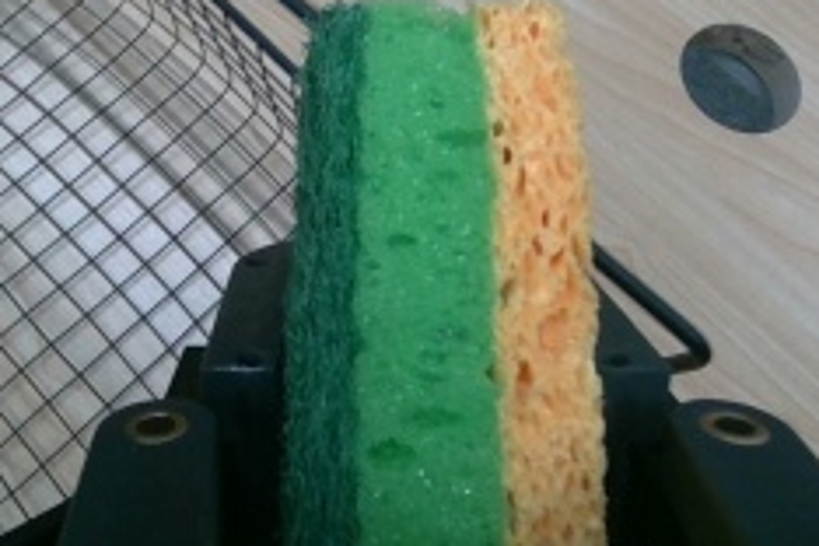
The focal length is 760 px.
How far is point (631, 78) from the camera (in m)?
0.29
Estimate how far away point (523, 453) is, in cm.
6.2
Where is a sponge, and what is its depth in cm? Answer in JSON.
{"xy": [446, 544], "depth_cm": 5.9}
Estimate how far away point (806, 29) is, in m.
0.31
